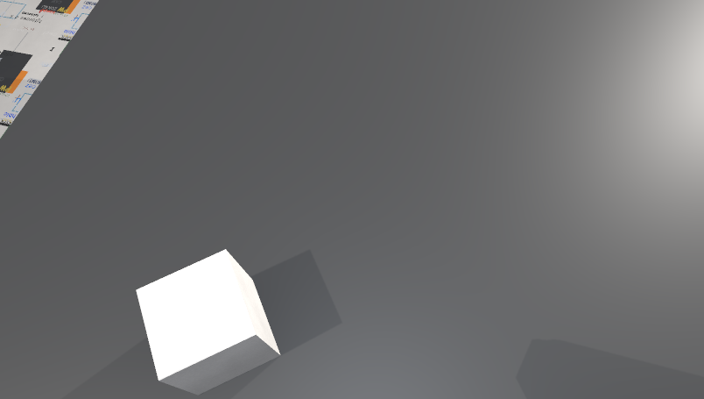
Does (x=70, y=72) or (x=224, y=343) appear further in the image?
(x=70, y=72)

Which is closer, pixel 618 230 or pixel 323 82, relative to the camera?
pixel 618 230

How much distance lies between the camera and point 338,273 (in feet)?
0.799

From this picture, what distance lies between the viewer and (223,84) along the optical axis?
0.307 meters

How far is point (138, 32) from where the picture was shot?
1.104 feet

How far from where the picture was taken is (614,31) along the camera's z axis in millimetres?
290

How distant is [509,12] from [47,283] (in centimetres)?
28.8

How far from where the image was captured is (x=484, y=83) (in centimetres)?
28.4

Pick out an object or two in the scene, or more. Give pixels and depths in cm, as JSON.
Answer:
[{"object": "cube", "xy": [206, 324], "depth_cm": 20.0}]

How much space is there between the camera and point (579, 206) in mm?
244

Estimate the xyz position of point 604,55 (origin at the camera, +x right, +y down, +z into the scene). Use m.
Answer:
(0.137, -0.078, 0.283)

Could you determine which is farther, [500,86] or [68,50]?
[68,50]

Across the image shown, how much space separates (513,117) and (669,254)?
9.7 cm

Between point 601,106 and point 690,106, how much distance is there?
0.042 m

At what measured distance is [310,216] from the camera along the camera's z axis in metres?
0.259

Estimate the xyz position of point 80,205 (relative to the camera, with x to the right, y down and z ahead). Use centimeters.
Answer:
(-14.4, 0.3, 28.0)

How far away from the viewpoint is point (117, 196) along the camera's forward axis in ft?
0.916

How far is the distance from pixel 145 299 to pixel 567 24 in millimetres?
261
